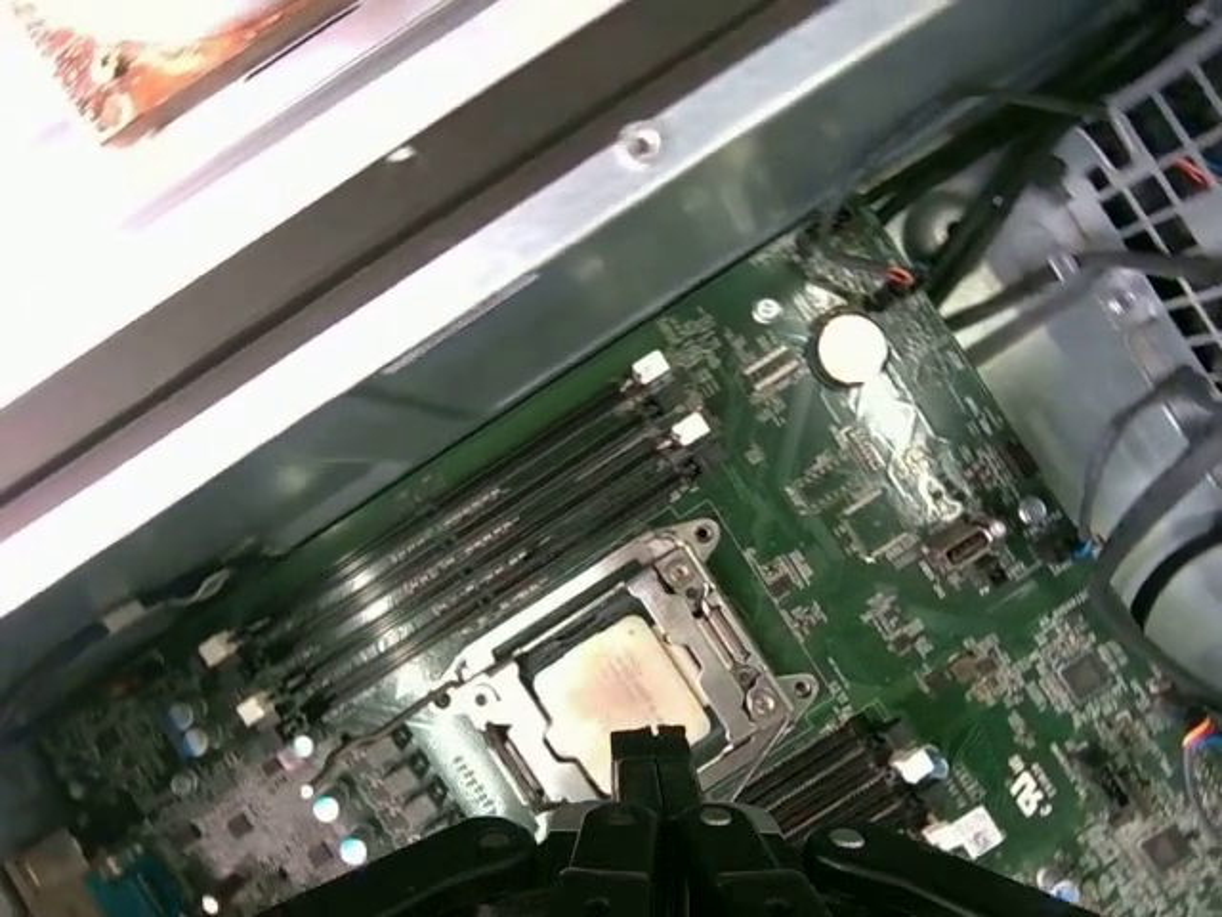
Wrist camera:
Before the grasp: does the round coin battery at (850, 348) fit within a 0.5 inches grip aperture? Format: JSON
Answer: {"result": false}
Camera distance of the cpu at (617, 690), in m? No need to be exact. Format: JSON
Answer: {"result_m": 0.22}
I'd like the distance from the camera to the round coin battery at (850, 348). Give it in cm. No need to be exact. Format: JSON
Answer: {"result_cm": 22}
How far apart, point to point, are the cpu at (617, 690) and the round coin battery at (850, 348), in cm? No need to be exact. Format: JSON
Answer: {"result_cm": 12}
